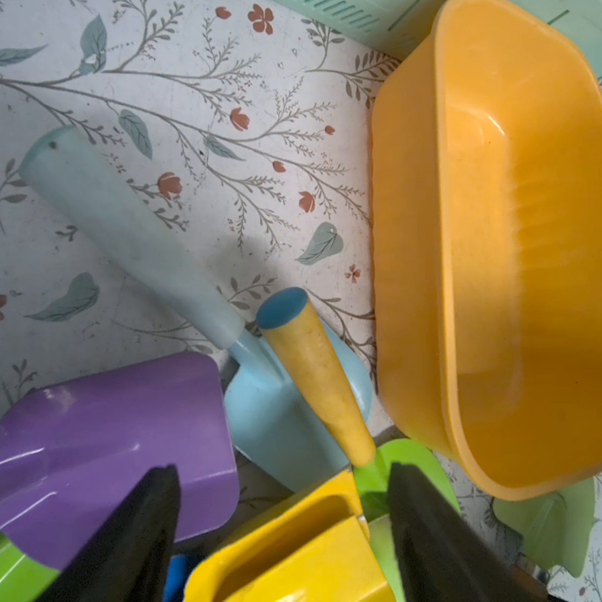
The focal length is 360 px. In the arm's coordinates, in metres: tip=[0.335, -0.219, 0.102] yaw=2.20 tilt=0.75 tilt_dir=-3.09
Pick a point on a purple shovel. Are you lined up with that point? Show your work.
Purple shovel: pixel (77, 442)
Going straight down, the gripper lands at: (214, 431)
Error right in the image: about -0.049 m
Error up in the image: about 0.001 m
Image right, in the arm's axes = (cos(yaw), sin(yaw)) = (cos(2.20), sin(2.20)) = (-0.589, 0.808)
Image up, in the arm's axes = (-sin(yaw), cos(yaw)) = (-0.808, -0.589)
Move = error right * image right + error up * image up = -0.049 * (-0.589, 0.808) + 0.001 * (-0.808, -0.589) = (0.028, -0.040) m
New position = tip + move = (0.335, -0.219) + (0.028, -0.040) = (0.363, -0.259) m
Length of the move = sqrt(0.028^2 + (-0.040)^2) = 0.049 m
Lined up (within 0.02 m)? 0.049 >= 0.02, so no
